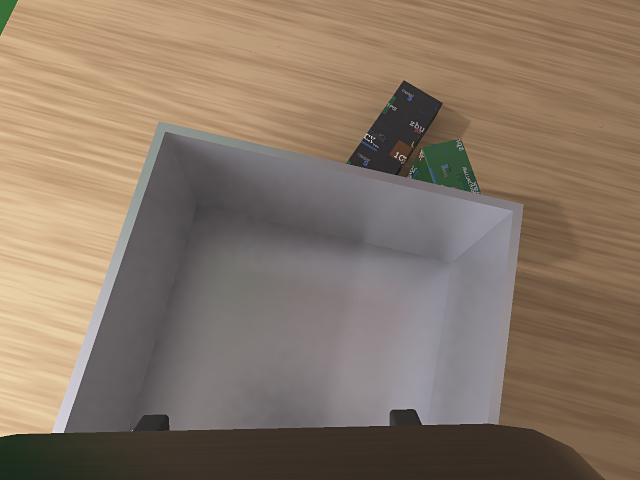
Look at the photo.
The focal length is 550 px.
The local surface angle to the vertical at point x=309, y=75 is 90°.
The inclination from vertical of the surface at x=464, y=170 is 90°.
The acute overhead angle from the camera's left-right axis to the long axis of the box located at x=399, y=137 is 57°.
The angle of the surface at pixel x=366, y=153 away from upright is 90°.
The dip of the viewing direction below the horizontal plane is 73°.
